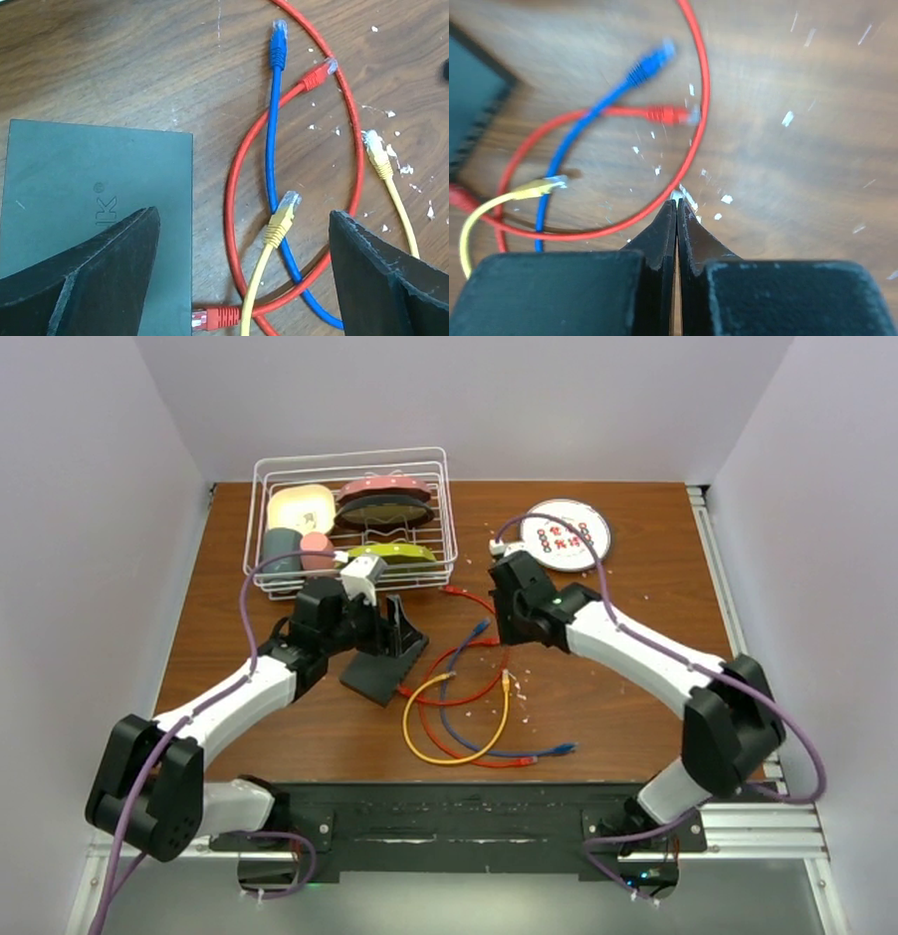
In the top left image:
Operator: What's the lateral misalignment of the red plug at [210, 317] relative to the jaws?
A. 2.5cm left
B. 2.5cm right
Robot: A. 2.5cm left
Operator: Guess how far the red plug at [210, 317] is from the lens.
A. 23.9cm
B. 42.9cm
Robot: A. 23.9cm
